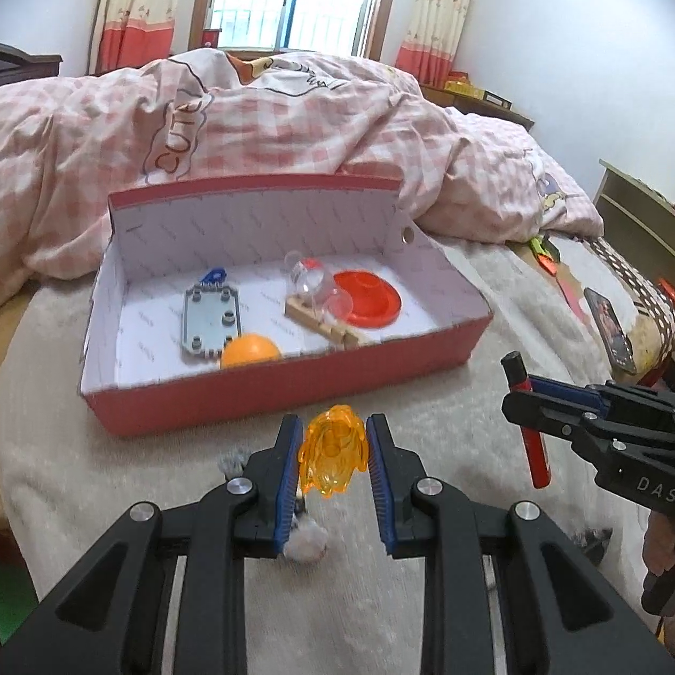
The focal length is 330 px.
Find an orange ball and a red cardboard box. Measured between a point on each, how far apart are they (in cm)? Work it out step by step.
Orange ball: pixel (251, 350), depth ≈ 18.9 cm
Red cardboard box: pixel (272, 392), depth ≈ 18.8 cm
Offset in the image plane ≈ 2.8 cm
Depth offset = 18.9 - 18.8 = 0.1 cm
Straight-line distance = √(offset in the image plane² + depth offset²) = √(2.8² + 0.1²) = 2.8 cm
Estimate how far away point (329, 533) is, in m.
0.159
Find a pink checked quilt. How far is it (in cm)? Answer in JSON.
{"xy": [272, 125], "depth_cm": 29.2}
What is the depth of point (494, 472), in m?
0.197
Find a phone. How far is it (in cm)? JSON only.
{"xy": [611, 328], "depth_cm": 38.5}
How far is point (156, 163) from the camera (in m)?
0.281
